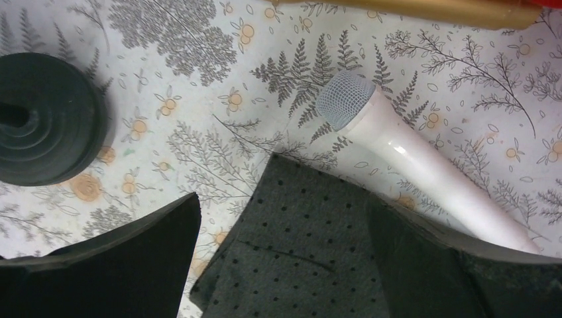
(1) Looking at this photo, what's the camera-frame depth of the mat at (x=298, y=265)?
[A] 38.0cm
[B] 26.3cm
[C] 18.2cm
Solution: [B]
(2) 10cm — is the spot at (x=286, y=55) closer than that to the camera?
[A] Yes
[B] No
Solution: [B]
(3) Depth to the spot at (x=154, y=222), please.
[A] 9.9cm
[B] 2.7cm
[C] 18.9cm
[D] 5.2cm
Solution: [A]
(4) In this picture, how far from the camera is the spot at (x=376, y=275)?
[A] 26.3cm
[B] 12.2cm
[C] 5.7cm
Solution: [A]
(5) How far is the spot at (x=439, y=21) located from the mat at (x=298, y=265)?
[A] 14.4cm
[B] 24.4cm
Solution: [B]
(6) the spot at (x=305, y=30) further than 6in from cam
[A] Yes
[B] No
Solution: [A]
